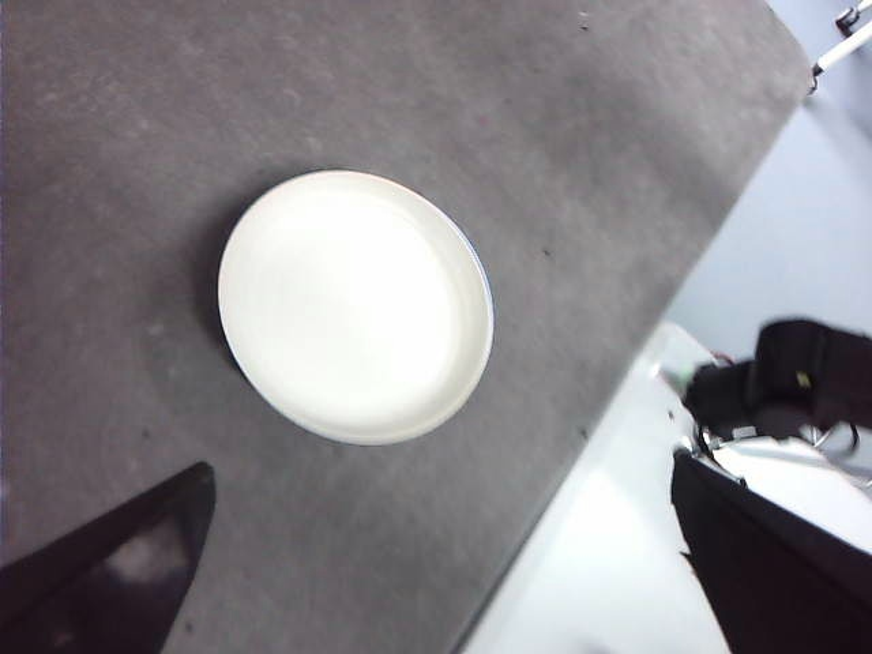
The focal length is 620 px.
the white plate at x=353, y=305 distance along gripper axis: 13 inches
the white plate at x=353, y=305 lateral side: left
